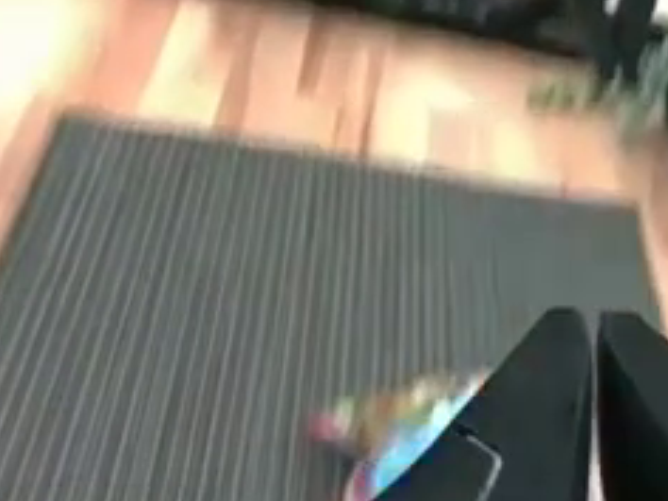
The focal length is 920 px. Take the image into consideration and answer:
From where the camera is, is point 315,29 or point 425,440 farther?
point 315,29

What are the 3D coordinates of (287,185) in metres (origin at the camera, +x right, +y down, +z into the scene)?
(-0.025, -0.038, 0.545)

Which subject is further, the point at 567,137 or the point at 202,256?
the point at 567,137

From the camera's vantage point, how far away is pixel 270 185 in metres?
0.543

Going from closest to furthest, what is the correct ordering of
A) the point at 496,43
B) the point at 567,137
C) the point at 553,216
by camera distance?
the point at 553,216
the point at 567,137
the point at 496,43

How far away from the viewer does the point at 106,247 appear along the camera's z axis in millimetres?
497

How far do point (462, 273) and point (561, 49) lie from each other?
24.9cm

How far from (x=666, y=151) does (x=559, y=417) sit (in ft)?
1.962

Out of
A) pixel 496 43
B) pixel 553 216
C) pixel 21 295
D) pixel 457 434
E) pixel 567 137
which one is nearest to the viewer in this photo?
pixel 457 434

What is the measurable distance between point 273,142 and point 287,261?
0.095 m

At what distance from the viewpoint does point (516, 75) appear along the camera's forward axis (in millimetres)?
657

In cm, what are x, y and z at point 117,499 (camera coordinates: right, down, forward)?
(-8.6, 10.2, 40.8)

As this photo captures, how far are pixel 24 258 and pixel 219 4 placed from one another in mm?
253

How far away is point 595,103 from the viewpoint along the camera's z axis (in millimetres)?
650

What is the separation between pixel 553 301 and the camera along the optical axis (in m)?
0.515

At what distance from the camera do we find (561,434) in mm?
72

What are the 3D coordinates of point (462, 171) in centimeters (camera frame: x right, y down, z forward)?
(8.3, -5.0, 57.7)

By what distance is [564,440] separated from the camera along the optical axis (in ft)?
0.233

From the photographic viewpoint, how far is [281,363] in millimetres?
463

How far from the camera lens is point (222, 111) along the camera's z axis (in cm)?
57.9

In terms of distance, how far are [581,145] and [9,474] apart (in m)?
0.398

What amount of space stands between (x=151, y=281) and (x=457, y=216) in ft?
0.585

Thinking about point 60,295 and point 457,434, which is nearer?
point 457,434
